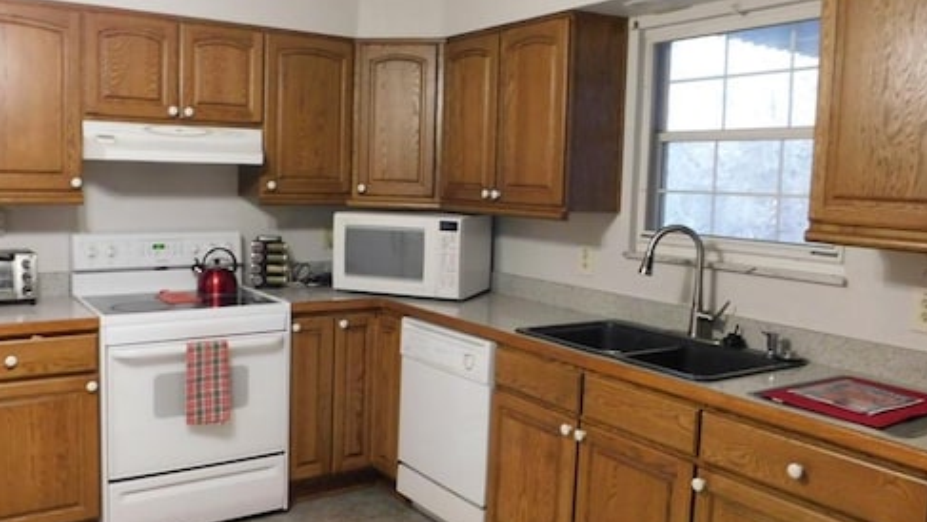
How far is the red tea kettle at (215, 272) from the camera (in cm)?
335.2
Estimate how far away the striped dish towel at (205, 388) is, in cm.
303.7
